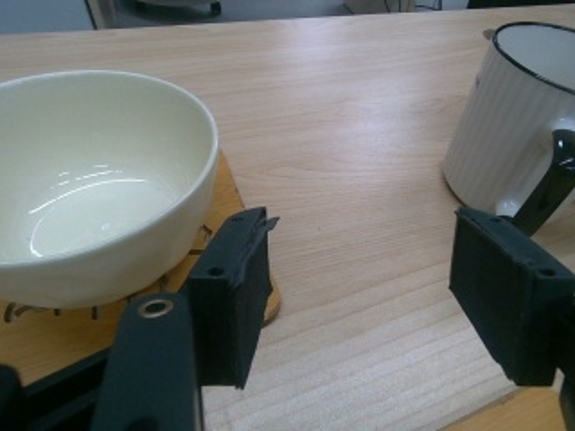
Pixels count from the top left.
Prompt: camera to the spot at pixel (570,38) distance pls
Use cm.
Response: approx. 21.9 centimeters

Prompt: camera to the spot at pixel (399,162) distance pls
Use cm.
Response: approx. 27.5 centimeters

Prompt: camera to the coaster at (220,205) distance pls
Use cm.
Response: approx. 23.6 centimeters

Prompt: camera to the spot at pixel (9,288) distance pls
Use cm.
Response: approx. 13.8 centimeters

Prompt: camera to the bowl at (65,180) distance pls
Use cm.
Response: approx. 21.7 centimeters

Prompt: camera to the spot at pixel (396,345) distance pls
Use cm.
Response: approx. 18.4 centimeters

